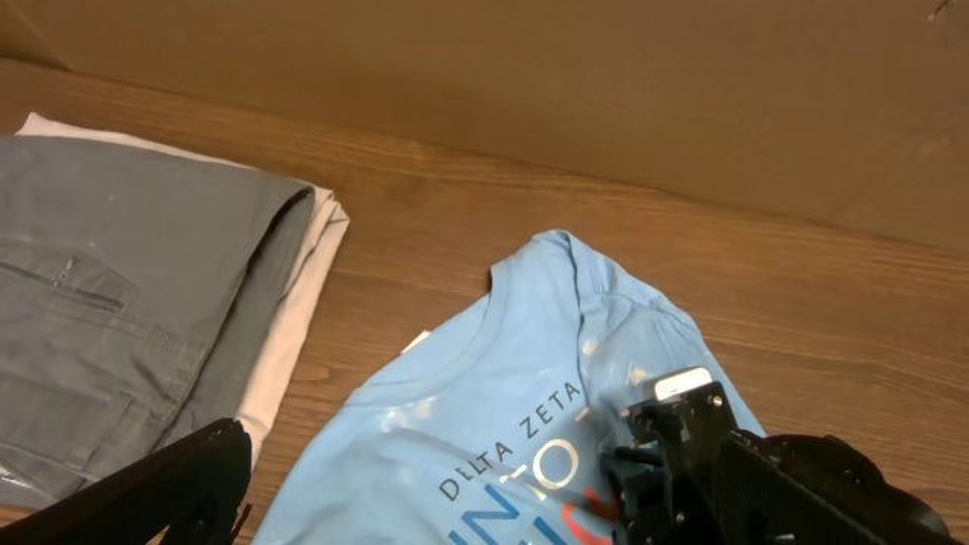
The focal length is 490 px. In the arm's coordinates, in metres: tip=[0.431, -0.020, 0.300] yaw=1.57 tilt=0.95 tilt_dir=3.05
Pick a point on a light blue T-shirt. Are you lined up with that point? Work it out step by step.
Light blue T-shirt: pixel (451, 459)
Spot straight below the gripper: (431, 511)
Gap right in the image ~ 0.013 m
Gap up in the image ~ 0.037 m
Image right, in the arm's axes = (cos(yaw), sin(yaw)) = (cos(1.57), sin(1.57)) = (0.001, 1.000)
Image up, in the arm's axes = (-sin(yaw), cos(yaw)) = (-1.000, 0.001)
Move = gap right * image right + gap up * image up = 0.013 * (0.001, 1.000) + 0.037 * (-1.000, 0.001) = (-0.037, 0.013) m
Goal = tip + move = (0.431, -0.020) + (-0.037, 0.013) = (0.394, -0.007) m
Distance to move = sqrt((-0.037)**2 + 0.013**2) = 0.039 m
Lined up (within 0.02 m)? 0.039 >= 0.02, so no
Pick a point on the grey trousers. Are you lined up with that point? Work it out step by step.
Grey trousers: pixel (149, 236)
Spot straight below the gripper: (431, 511)
Gap right in the image ~ -0.222 m
Gap up in the image ~ 0.176 m
Image right, in the arm's axes = (cos(yaw), sin(yaw)) = (cos(1.57), sin(1.57)) = (0.001, 1.000)
Image up, in the arm's axes = (-sin(yaw), cos(yaw)) = (-1.000, 0.001)
Move = gap right * image right + gap up * image up = -0.222 * (0.001, 1.000) + 0.176 * (-1.000, 0.001) = (-0.176, -0.222) m
Goal = tip + move = (0.431, -0.020) + (-0.176, -0.222) = (0.255, -0.242) m
Distance to move = sqrt((-0.176)**2 + (-0.222)**2) = 0.283 m
Lined up (within 0.02 m)? 0.283 >= 0.02, so no
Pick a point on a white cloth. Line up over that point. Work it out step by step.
White cloth: pixel (270, 376)
Spot straight below the gripper: (431, 511)
Gap right in the image ~ -0.133 m
Gap up in the image ~ 0.094 m
Image right, in the arm's axes = (cos(yaw), sin(yaw)) = (cos(1.57), sin(1.57)) = (0.001, 1.000)
Image up, in the arm's axes = (-sin(yaw), cos(yaw)) = (-1.000, 0.001)
Move = gap right * image right + gap up * image up = -0.133 * (0.001, 1.000) + 0.094 * (-1.000, 0.001) = (-0.094, -0.133) m
Goal = tip + move = (0.431, -0.020) + (-0.094, -0.133) = (0.337, -0.153) m
Distance to move = sqrt((-0.094)**2 + (-0.133)**2) = 0.163 m
Lined up before moving (within 0.02 m)? 0.163 >= 0.02, so no
